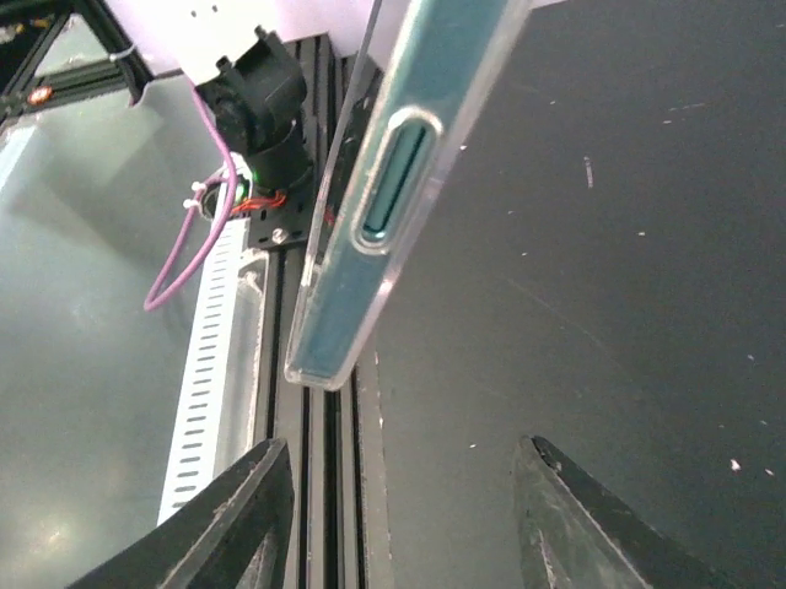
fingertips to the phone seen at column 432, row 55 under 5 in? yes
